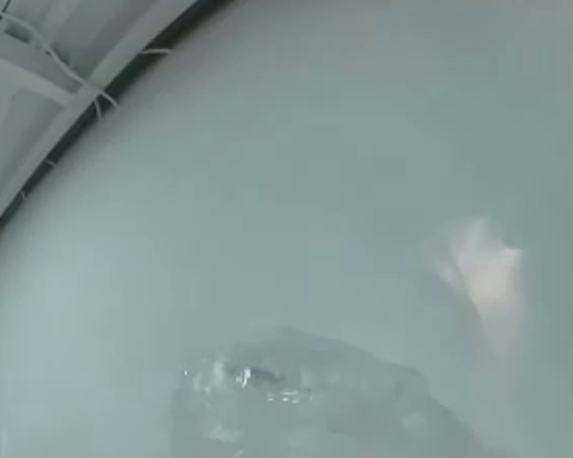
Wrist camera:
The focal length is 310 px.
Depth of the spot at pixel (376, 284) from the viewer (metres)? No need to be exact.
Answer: ~0.54 m
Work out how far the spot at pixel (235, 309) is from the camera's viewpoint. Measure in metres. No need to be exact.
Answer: ~0.64 m
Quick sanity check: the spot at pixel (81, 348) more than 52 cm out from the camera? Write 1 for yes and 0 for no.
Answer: 1
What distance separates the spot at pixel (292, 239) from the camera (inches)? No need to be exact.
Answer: ~25 in
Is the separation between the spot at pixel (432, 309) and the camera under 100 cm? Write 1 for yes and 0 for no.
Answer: 1
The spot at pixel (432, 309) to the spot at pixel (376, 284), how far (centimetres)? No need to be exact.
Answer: ~9 cm
